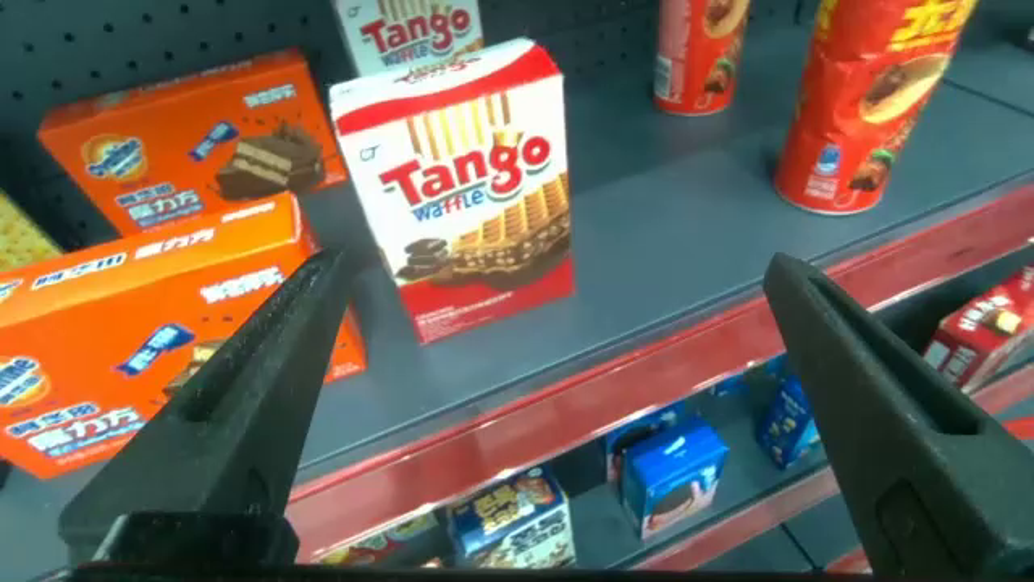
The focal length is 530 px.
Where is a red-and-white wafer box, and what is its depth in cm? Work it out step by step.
Position in the image: (469, 186)
Edges: (366, 218), (568, 160)
Size in the image = √((568 − 366)² + (218 − 160)²) = 210 px
True size ≈ 9.9 cm
Depth = focal length × true size / size in the image = 530 × 9.9 / 210 = 25.0 cm
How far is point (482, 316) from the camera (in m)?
0.31
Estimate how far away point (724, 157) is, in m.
0.41
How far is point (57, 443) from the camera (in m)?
0.27
